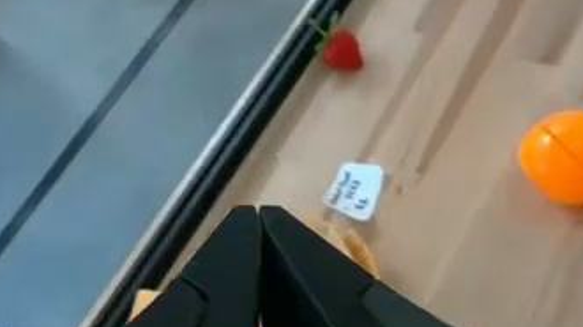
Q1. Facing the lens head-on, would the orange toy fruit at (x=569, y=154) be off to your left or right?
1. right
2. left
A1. 2

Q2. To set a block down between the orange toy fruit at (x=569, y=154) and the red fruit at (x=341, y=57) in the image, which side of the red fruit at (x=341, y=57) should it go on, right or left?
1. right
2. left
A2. 1

